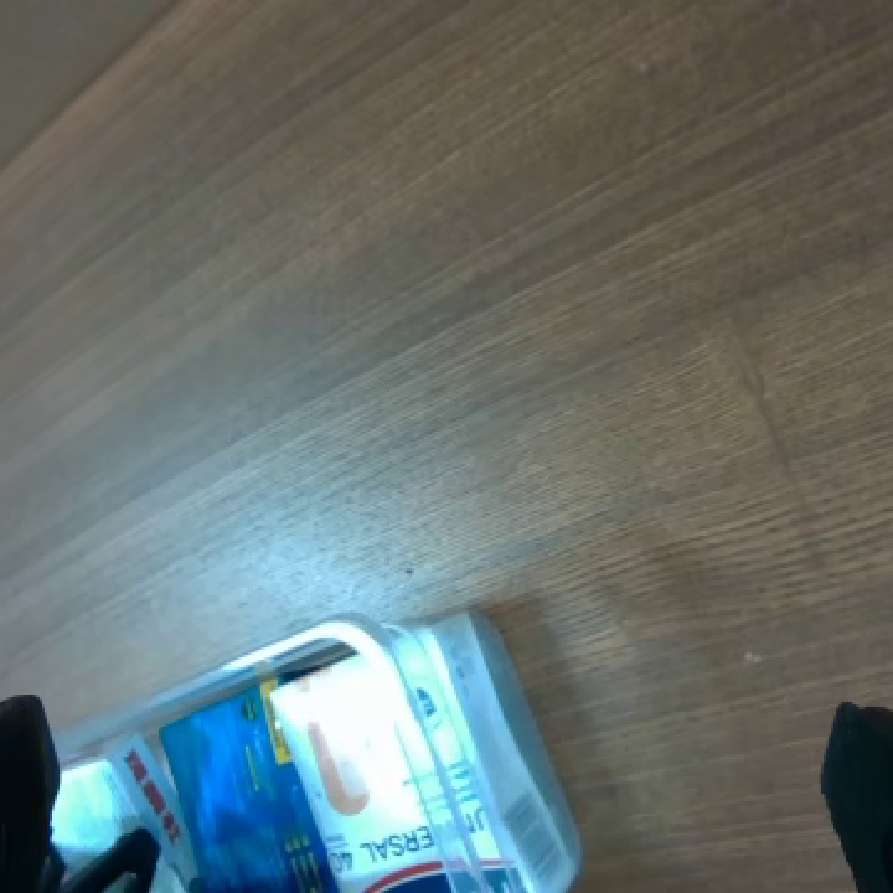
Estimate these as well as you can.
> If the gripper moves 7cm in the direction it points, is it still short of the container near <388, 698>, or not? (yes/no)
Yes
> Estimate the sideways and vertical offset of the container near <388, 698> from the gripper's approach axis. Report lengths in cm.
Left by 2.8cm, then down by 13.5cm
